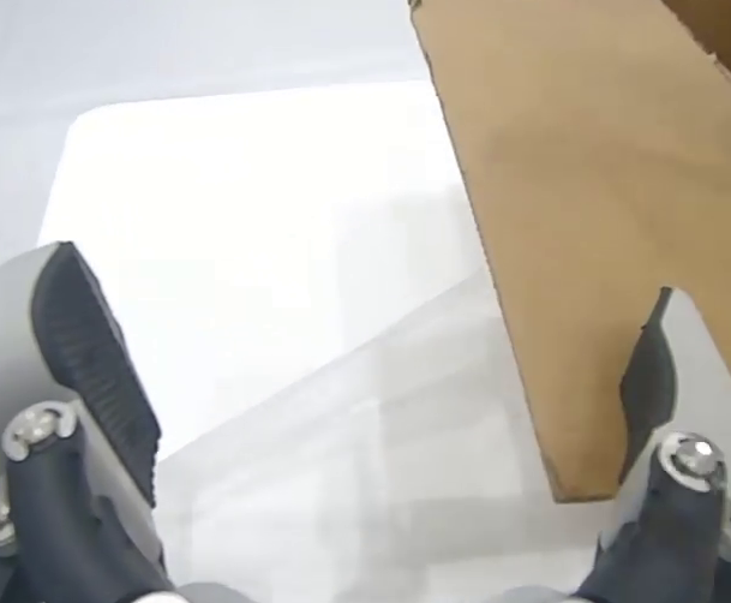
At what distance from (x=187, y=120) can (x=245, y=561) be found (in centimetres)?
31.6

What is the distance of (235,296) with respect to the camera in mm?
345

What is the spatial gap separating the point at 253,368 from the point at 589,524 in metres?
0.185

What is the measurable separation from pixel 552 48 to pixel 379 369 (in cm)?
18.3

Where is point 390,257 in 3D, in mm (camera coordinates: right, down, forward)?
(17, -28, 365)

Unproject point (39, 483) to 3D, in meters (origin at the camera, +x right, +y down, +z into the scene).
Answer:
(-0.042, 0.024, 0.074)

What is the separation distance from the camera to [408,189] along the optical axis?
15.71 inches

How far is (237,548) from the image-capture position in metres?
0.268

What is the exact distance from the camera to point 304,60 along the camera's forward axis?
1.519 m

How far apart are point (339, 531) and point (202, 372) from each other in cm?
11.1

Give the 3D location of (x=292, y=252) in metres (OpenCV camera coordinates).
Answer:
(-0.046, -0.031, 0.365)

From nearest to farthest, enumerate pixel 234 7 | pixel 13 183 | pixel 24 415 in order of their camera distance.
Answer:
pixel 24 415 < pixel 13 183 < pixel 234 7

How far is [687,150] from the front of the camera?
183 millimetres

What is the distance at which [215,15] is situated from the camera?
1635 mm

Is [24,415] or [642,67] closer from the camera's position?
[24,415]

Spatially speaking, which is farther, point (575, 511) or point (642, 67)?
point (575, 511)

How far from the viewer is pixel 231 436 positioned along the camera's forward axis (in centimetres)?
29.7

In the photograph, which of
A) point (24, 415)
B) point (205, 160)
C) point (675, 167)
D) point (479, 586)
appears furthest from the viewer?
point (205, 160)

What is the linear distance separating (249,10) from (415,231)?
157.0cm

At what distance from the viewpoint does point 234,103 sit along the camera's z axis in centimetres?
44.3

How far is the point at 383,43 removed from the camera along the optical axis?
1.575 m

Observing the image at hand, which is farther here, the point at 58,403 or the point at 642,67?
the point at 642,67

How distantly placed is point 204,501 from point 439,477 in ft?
0.375
